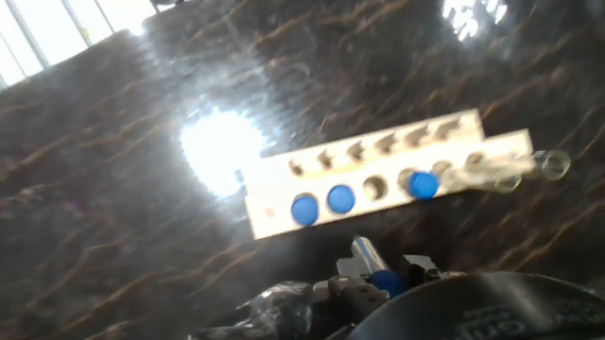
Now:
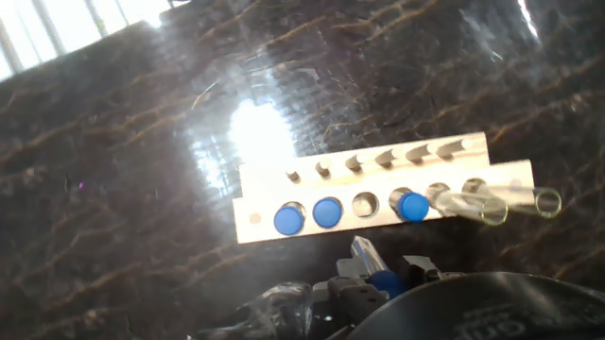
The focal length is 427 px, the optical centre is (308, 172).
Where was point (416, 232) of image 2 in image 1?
[419, 213]
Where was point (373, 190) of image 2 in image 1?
[382, 172]
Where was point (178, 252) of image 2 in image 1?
[188, 257]
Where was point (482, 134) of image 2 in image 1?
[476, 110]
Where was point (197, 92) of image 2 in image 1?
[190, 95]
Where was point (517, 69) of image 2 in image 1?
[498, 50]
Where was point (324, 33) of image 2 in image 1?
[312, 29]
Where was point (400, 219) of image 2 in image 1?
[410, 199]
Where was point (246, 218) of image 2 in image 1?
[261, 213]
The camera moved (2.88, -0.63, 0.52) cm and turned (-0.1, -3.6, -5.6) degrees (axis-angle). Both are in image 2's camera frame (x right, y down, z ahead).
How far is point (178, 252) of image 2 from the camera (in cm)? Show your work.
Same point in image 1: (188, 257)
Lens distortion: small
Without the rotation = (188, 257) rotated by (0.1, 3.6, 5.6) degrees = (209, 244)
Disparity in x = 209 − 178 = 31 px
Pixels from centre = 209 − 308 = -99 px
Depth = (focal length × move right − pixels from centre × move ahead) / disparity = (427 × 2.88 − (-99) × 0.52) / 31 = (1229.76 − (-51.48)) / 31 = 1281.24 / 31 = 41.3 cm
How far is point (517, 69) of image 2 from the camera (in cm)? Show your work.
Same point in image 1: (498, 50)
Lens distortion: small
Without the rotation = (498, 50) rotated by (0.1, 3.6, 5.6) degrees = (543, 66)
Disparity in x = 543 − 517 = 26 px
Pixels from centre = 543 − 308 = 235 px
Depth = (focal length × move right − pixels from centre × move ahead) / disparity = (427 × 2.88 − 235 × 0.52) / 26 = (1229.76 − 122.2) / 26 = 1107.56 / 26 = 42.6 cm
